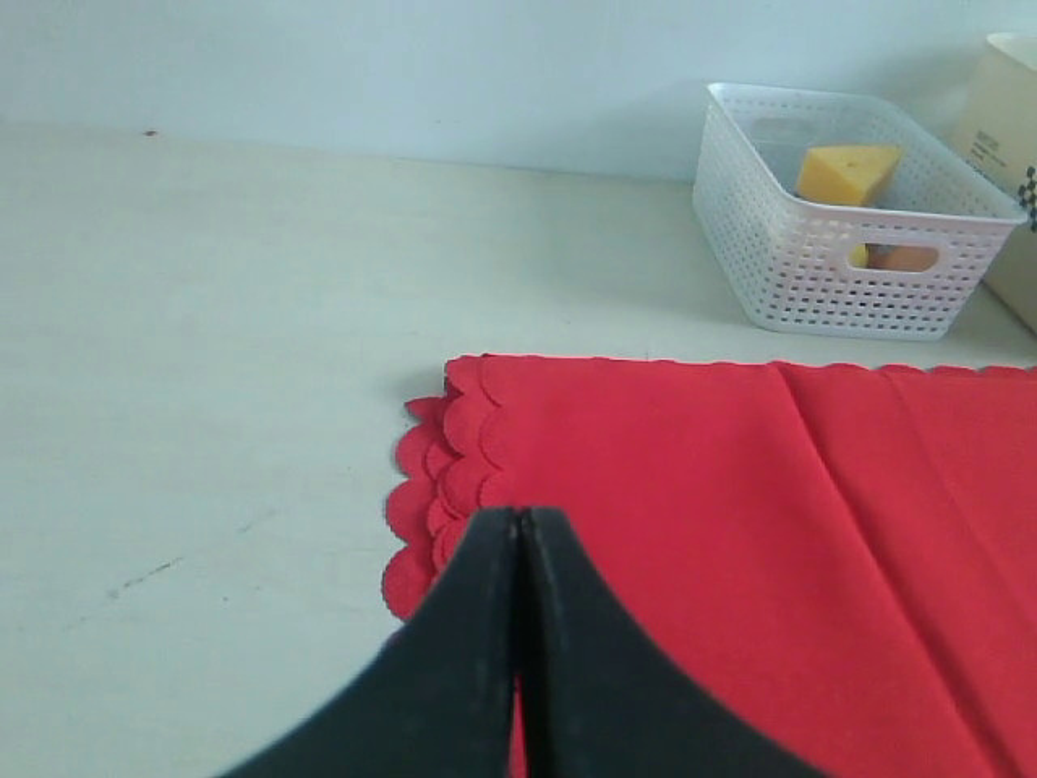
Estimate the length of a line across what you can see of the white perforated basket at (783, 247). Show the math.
Physical size ≈ 21.9 cm
Edge pixels: (694, 201), (1010, 231)
Size in pixels = √((1010 - 694)² + (231 - 201)²) = 317 px
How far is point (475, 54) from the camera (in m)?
0.612
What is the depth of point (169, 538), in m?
0.325
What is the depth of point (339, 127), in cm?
64.4
